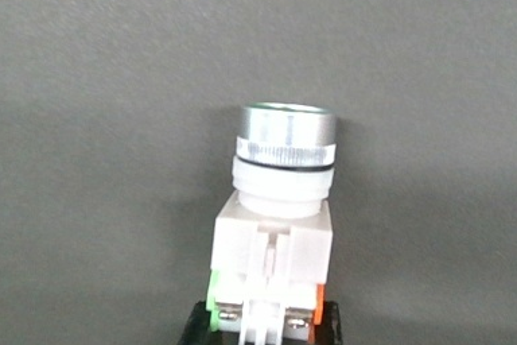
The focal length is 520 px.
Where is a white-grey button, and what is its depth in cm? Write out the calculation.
Pixel: (273, 233)
Edge pixels: (216, 219), (332, 233)
Size in pixels = sqrt((332 - 216)**2 + (233 - 219)**2) = 117 px
Actual size ~ 3.0 cm
Distance = focal length * actual size / size in pixels = 520 * 3.0 / 117 = 13.3 cm
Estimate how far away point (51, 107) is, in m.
0.162
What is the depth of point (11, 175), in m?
0.165
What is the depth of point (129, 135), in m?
0.163
